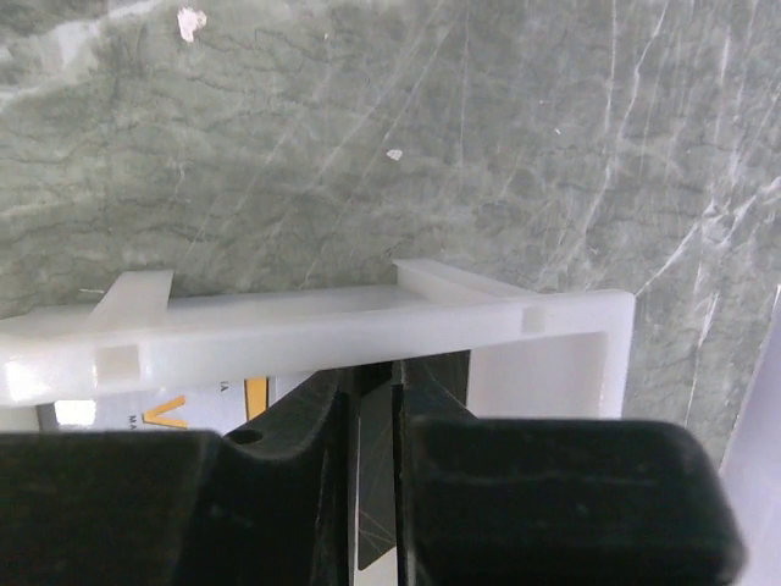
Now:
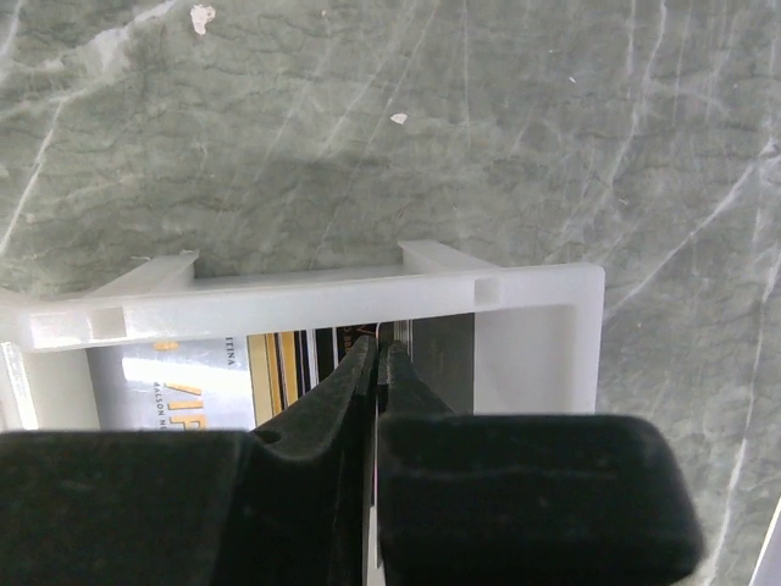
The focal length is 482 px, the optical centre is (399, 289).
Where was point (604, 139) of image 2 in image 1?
[581, 190]
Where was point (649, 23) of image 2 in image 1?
[625, 86]
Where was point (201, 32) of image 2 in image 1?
[189, 39]
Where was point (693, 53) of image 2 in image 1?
[658, 117]
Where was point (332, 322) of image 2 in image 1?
moved
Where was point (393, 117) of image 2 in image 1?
[389, 153]
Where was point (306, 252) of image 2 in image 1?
[288, 290]
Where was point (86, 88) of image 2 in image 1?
[38, 86]
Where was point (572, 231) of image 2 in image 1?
[549, 277]
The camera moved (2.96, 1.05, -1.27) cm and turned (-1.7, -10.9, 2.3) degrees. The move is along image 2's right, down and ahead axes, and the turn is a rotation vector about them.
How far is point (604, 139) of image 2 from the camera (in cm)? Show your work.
In image 1: (581, 190)
Lens distortion: small
Without the rotation = (581, 190) rotated by (1.7, 10.9, -2.3) degrees = (692, 155)
Shift in x = 692 − 604 = 88 px
Pixels from centre = 692 − 399 = 293 px
Depth = (focal length × move right − pixels from centre × move ahead) ÷ shift = (482 × 2.96 − 293 × (-1.27)) ÷ 88 = (1426.72 − (-372.11)) ÷ 88 = 1798.83 ÷ 88 = 20.4 cm
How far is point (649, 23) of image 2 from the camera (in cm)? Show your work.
In image 1: (625, 86)
Lens distortion: small
Without the rotation = (625, 86) rotated by (1.7, 10.9, -2.3) degrees = (744, 31)
Shift in x = 744 − 649 = 95 px
Pixels from centre = 744 − 399 = 345 px
Depth = (focal length × move right − pixels from centre × move ahead) ÷ shift = (482 × 2.96 − 345 × (-1.27)) ÷ 95 = (1426.72 − (-438.15)) ÷ 95 = 1864.87 ÷ 95 = 19.6 cm
